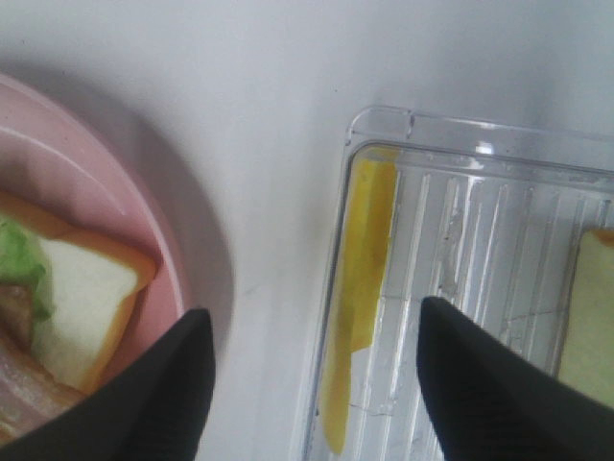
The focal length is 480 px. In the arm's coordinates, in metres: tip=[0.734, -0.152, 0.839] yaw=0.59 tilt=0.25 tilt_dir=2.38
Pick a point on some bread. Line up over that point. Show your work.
Bread: at (99, 274)
Going straight down, the gripper lands at: (314, 262)
Error right in the picture ~ -0.080 m
Error up in the picture ~ 0.001 m
Picture right, in the arm's axes = (cos(yaw), sin(yaw)) = (cos(0.59), sin(0.59)) = (0.831, 0.556)
Picture up, in the arm's axes = (-sin(yaw), cos(yaw)) = (-0.556, 0.831)
Move = error right * picture right + error up * picture up = -0.080 * (0.831, 0.556) + 0.001 * (-0.556, 0.831) = (-0.067, -0.044) m
New position = tip + move = (0.734, -0.152) + (-0.067, -0.044) = (0.667, -0.196) m
Distance to move = sqrt((-0.067)**2 + (-0.044)**2) = 0.080 m
Lined up to begin with (within 0.02 m)? 0.080 >= 0.02, so no
